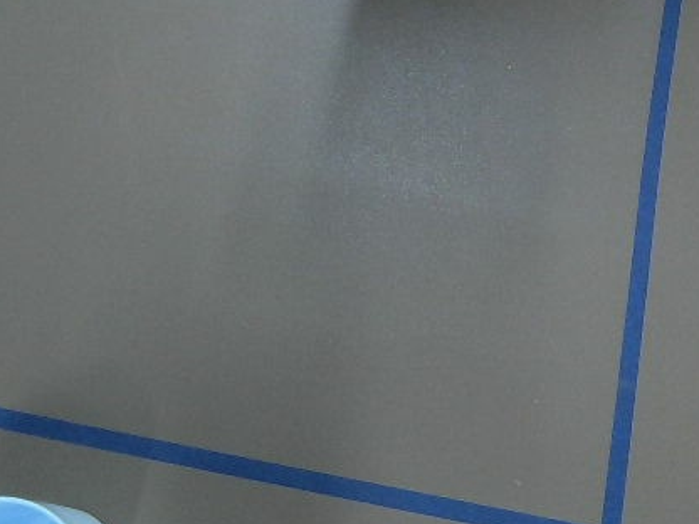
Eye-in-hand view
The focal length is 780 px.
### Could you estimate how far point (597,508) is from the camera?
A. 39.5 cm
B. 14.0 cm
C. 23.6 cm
A.

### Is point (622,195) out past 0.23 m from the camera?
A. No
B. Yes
B.

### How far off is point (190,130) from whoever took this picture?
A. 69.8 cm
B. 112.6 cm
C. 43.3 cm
C.

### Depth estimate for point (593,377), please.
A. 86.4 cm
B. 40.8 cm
B.

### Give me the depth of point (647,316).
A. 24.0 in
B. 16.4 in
B.

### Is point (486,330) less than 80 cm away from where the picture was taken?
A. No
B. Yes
B.

